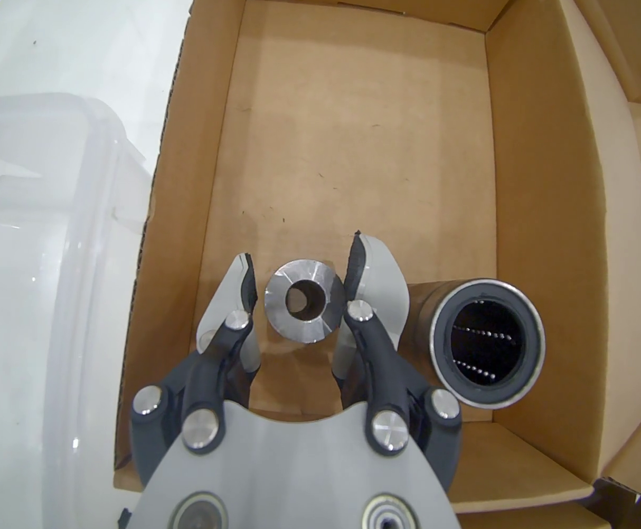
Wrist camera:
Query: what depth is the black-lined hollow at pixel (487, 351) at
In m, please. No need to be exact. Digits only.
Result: 0.12
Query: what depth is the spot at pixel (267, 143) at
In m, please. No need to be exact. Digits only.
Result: 0.17
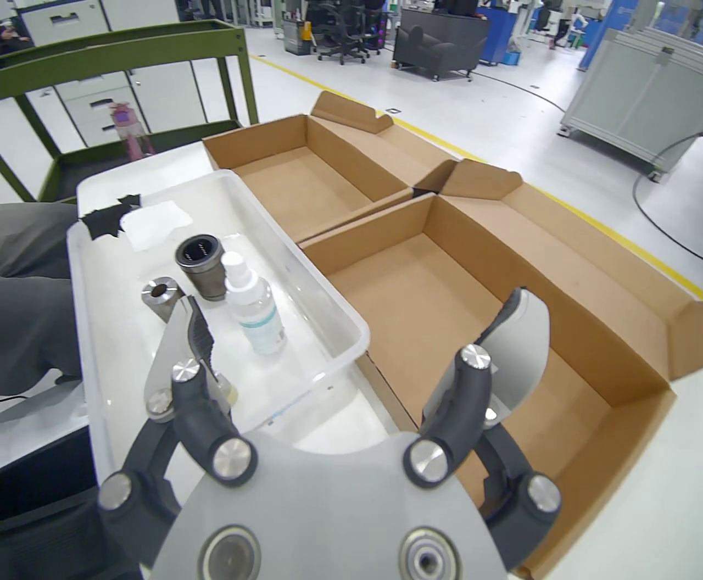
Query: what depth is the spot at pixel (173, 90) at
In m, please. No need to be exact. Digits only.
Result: 1.55
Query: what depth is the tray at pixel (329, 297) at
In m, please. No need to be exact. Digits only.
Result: 0.23
